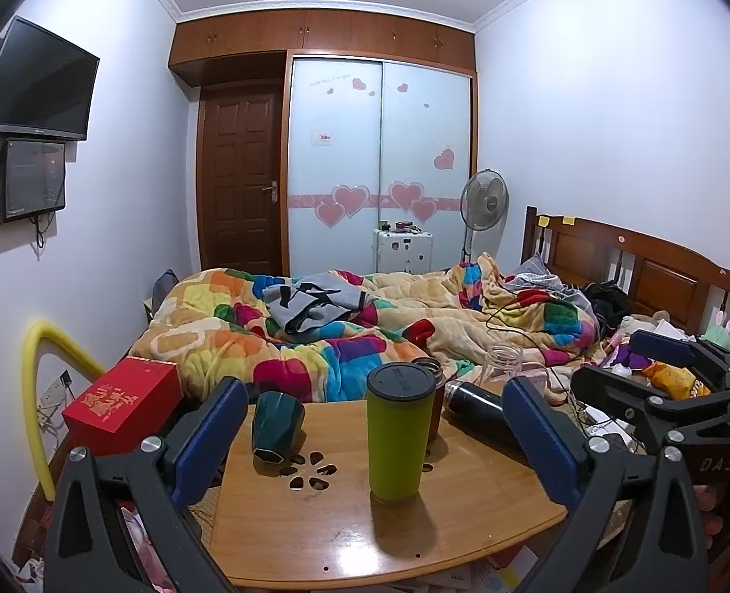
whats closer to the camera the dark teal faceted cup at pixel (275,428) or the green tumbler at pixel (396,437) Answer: green tumbler
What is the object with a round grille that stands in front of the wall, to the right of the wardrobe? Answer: An electric fan.
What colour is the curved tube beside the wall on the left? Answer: The curved tube is yellow.
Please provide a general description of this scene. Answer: The photo shows a cluttered bedroom with an unmade bed, a wardrobe with sliding doors and screens mounted on the wall. In the foreground, several drinking vessels rest on a small table between the dark jaws of a gripper.
